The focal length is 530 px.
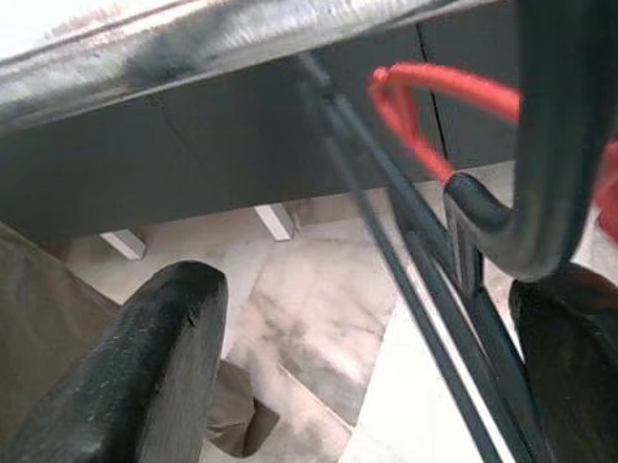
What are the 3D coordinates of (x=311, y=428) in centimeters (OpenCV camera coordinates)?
(0.5, 34.0, 88.7)

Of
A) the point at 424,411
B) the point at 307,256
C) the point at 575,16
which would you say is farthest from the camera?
the point at 307,256

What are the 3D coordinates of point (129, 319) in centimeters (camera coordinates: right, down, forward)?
(-2.5, 1.2, 7.4)

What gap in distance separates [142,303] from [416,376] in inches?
33.55

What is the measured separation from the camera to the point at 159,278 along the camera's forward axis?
0.089 metres

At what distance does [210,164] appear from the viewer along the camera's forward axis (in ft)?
2.801

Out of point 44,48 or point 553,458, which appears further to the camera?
point 44,48

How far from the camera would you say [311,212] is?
117.3cm

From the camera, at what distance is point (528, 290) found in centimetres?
8.6

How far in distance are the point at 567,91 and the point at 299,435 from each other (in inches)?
35.90

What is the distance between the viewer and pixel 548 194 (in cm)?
6.4

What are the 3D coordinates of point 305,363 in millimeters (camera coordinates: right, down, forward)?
(-6, 246, 964)

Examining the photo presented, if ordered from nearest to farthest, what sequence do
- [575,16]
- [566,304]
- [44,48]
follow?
1. [575,16]
2. [566,304]
3. [44,48]

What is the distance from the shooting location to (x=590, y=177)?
60 mm

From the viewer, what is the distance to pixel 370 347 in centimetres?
93.2

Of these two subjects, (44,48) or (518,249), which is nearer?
(518,249)

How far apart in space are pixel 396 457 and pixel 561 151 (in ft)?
2.756

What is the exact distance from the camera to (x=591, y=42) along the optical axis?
0.168ft

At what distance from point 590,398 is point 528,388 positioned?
27mm

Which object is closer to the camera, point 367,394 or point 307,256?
point 367,394

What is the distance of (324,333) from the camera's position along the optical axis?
98.5 centimetres
